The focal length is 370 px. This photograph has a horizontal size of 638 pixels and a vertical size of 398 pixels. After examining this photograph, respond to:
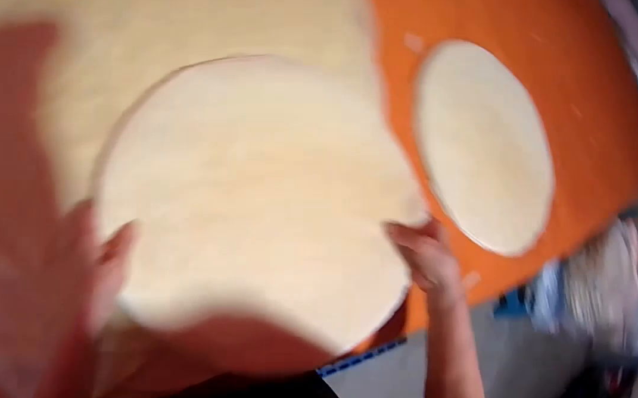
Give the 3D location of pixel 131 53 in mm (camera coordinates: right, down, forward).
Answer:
(-223, -184, 382)

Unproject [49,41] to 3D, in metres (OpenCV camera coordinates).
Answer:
(-0.334, -0.208, 0.343)

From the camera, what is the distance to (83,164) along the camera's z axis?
333 mm

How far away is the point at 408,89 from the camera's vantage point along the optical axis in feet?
1.80

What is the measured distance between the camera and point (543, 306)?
1475 mm

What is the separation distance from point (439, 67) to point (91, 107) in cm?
53.8

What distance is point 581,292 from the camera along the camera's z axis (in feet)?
4.18

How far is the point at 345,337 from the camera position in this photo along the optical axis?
1.401 ft

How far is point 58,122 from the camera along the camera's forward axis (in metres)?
0.33

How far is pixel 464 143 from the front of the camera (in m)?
0.58

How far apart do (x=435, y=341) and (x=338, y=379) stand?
1.07m

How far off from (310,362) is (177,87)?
366 millimetres

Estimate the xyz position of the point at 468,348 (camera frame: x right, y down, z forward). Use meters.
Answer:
(0.183, 0.171, 0.380)

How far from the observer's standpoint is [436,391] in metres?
0.38

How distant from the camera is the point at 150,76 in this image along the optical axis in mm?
387
